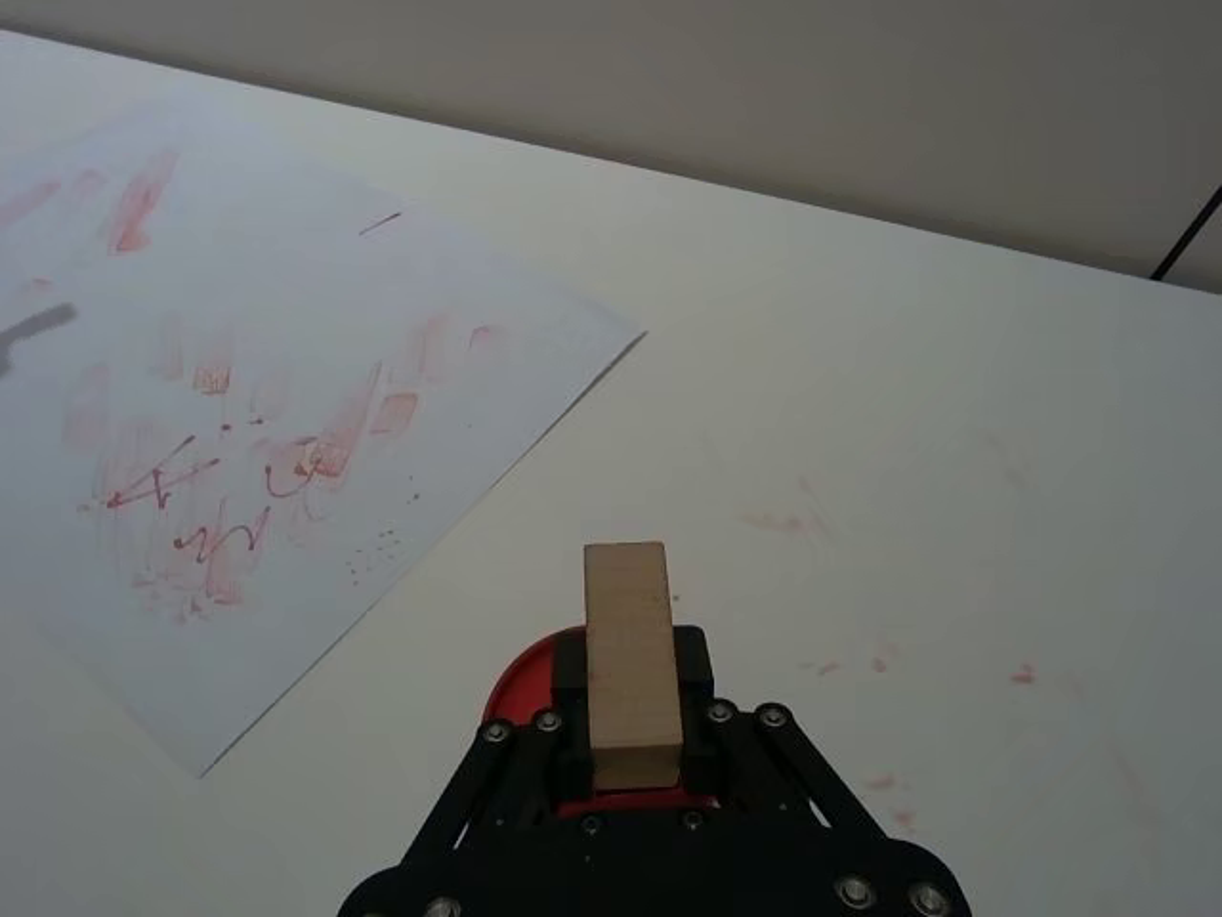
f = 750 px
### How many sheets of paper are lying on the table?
One sheet

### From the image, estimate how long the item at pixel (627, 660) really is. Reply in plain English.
5.0 centimeters.

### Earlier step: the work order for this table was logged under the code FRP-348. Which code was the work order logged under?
FRP-348

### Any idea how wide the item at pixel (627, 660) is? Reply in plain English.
Around 1.8 centimeters, I'd say.

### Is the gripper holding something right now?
Yes, it's holding a wooden block.

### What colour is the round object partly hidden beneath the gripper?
Red

